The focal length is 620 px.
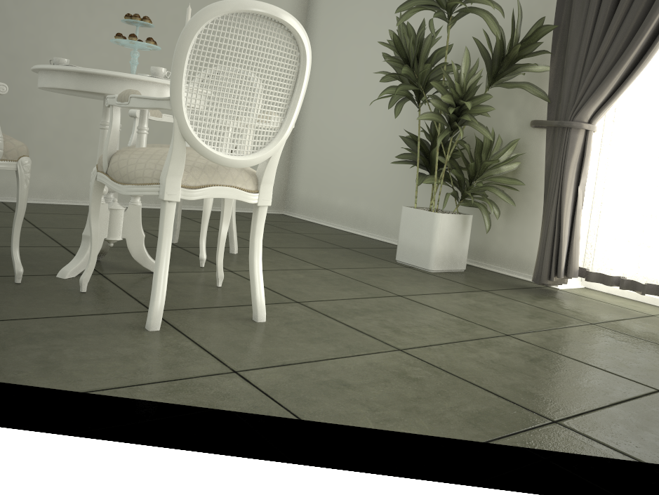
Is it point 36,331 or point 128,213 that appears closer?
point 36,331

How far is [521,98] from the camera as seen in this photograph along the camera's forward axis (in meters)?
3.85

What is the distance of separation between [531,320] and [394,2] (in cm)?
305

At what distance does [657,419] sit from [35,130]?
438 cm

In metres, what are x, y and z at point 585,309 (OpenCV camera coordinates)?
(1.29, 0.31, 3.14)

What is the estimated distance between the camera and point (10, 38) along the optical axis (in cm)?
433

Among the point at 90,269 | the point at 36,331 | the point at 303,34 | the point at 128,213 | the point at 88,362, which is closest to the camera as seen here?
the point at 88,362

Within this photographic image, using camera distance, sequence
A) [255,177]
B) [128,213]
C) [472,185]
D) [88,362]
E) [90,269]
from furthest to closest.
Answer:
1. [472,185]
2. [128,213]
3. [90,269]
4. [255,177]
5. [88,362]

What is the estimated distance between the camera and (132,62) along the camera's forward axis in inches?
102

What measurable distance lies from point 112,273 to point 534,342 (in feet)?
5.78

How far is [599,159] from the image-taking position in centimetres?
340

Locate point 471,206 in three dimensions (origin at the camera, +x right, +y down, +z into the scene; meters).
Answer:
(0.88, -0.26, 3.83)

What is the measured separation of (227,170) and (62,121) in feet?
10.3

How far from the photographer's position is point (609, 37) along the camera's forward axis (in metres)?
3.06

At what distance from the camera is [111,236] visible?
105 inches

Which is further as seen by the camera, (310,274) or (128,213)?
(310,274)

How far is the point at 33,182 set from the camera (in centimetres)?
462

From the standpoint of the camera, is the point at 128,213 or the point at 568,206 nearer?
the point at 128,213

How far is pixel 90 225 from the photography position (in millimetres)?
2288

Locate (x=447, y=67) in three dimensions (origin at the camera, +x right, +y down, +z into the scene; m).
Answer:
(0.77, -1.18, 3.98)

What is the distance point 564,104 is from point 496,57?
47 cm

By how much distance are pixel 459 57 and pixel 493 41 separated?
0.30 meters

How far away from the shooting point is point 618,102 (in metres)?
3.25
